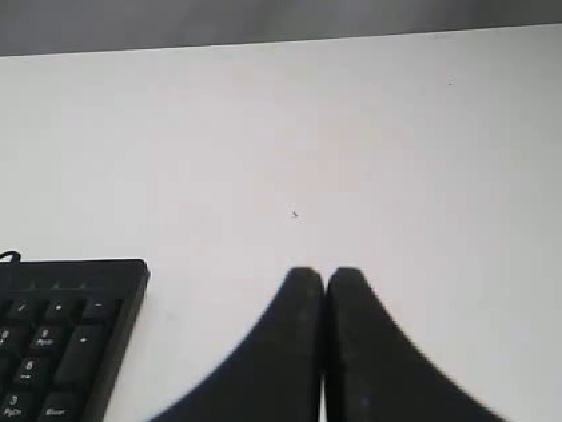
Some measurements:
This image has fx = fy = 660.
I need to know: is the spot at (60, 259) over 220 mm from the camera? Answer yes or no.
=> yes
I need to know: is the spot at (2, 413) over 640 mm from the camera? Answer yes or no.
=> no
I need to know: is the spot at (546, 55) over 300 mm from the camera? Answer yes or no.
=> yes
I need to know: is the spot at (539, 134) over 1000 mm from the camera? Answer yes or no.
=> no
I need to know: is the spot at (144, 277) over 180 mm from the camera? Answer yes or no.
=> yes
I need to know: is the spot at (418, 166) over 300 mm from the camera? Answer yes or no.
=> yes
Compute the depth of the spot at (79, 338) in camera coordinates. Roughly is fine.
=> The spot at (79, 338) has a depth from the camera of 326 mm.
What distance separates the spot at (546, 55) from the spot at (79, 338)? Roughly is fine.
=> The 3D distance between the spot at (546, 55) and the spot at (79, 338) comes to 473 mm.
